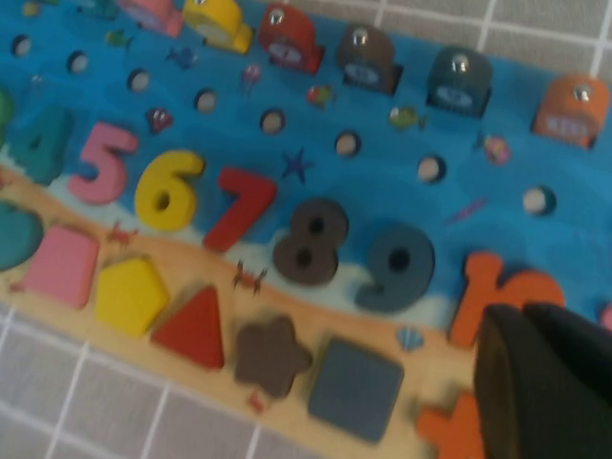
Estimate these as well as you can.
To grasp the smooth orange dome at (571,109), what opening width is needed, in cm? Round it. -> 2
